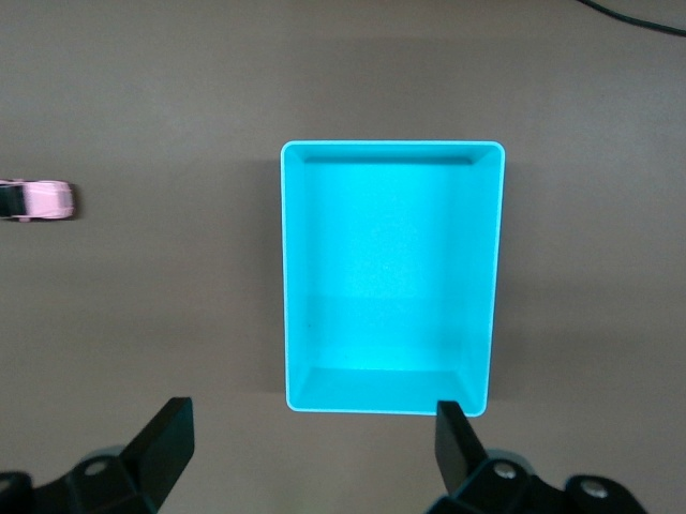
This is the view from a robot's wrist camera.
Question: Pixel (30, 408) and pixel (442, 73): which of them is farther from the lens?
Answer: pixel (30, 408)

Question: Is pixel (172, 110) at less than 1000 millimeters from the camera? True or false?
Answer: true

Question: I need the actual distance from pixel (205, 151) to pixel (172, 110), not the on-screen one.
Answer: 68 millimeters

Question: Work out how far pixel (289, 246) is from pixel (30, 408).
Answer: 516 millimeters

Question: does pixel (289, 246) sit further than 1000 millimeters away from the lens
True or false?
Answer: false

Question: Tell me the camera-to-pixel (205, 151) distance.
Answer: 555 millimeters

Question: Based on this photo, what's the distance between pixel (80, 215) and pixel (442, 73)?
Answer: 529 millimeters

